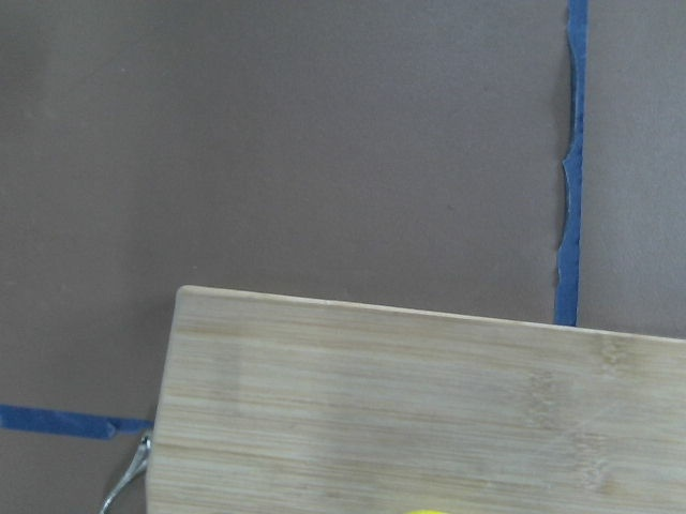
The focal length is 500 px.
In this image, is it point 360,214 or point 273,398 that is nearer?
point 273,398

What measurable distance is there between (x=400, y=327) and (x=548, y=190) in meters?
0.098

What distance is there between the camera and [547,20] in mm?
248

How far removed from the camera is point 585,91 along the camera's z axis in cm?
24.3

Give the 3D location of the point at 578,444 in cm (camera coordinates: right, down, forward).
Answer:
(9.8, 8.0, 20.8)

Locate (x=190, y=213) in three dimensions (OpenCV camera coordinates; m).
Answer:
(-0.073, -0.020, 0.235)

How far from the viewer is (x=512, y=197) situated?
9.26 inches

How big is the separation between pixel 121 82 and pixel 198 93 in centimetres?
3.9

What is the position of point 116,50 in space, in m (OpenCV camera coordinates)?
(-0.114, -0.102, 0.247)

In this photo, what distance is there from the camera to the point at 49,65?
0.245 metres

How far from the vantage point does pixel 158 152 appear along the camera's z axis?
23.9cm

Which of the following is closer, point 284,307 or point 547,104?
point 284,307

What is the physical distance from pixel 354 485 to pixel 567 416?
0.094m

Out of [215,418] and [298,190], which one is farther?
[298,190]

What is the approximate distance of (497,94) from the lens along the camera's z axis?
9.55 inches

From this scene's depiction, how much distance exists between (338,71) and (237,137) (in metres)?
0.060

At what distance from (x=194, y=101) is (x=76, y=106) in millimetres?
58

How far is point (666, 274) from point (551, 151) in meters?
0.078

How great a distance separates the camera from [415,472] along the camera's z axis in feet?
0.677

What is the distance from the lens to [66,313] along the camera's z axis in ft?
0.748

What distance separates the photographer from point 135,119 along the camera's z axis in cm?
24.1
